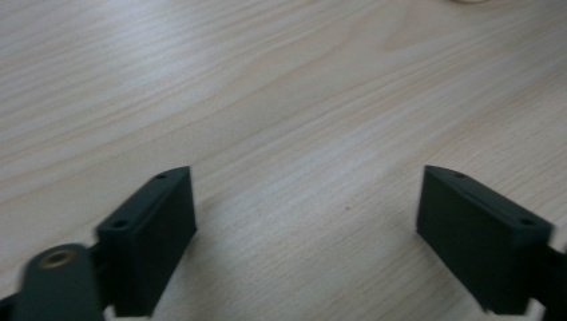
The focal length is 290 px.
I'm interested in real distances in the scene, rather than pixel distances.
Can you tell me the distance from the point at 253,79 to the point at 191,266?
0.086 m

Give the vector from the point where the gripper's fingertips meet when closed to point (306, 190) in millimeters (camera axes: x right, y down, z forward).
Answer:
(-1, 4, -2)

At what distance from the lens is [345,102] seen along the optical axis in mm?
132

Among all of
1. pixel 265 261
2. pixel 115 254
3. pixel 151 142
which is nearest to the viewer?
pixel 115 254

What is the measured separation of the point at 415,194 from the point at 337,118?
4.5cm

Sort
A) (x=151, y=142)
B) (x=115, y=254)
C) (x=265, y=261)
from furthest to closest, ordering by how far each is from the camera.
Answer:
(x=151, y=142) > (x=265, y=261) > (x=115, y=254)

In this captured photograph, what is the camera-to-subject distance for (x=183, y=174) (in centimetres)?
8.3

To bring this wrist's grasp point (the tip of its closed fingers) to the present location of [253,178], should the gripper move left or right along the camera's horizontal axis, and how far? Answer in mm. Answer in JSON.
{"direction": "left", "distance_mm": 21}

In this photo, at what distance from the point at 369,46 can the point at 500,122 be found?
0.231ft

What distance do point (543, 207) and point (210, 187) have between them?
0.128 meters

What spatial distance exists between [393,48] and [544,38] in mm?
83

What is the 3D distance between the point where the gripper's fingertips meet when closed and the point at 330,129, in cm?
2.6

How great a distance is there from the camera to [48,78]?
13.6 cm

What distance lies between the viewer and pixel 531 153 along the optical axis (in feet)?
0.397

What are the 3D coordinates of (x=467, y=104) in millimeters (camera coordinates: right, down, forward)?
(84, -26, 132)

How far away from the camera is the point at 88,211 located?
10.7 centimetres

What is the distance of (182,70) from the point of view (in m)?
0.140

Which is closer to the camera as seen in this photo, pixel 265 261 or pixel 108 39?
pixel 265 261

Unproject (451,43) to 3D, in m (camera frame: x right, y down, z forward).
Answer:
(0.088, -0.062, 0.151)

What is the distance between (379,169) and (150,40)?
0.426ft

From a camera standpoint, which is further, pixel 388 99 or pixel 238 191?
pixel 388 99

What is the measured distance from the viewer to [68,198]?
11.0 centimetres

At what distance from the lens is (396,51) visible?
14.8 cm

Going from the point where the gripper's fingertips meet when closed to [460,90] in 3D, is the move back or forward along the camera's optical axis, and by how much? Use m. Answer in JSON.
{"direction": "forward", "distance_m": 0.023}

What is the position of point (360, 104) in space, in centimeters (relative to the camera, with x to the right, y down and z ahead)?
(3.5, -2.5, 13.1)

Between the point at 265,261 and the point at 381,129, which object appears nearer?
the point at 265,261

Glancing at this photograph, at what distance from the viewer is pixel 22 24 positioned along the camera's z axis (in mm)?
154
